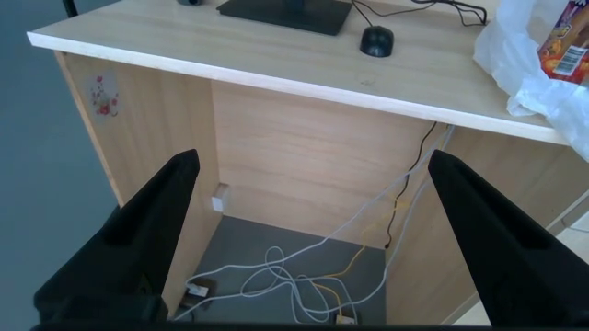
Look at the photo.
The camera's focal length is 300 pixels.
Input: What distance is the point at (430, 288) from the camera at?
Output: 0.813 m.
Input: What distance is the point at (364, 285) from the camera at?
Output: 1.153 m.
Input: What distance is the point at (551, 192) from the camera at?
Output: 0.480 m.
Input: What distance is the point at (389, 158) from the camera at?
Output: 0.965 m.
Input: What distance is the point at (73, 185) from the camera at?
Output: 1.300 m.
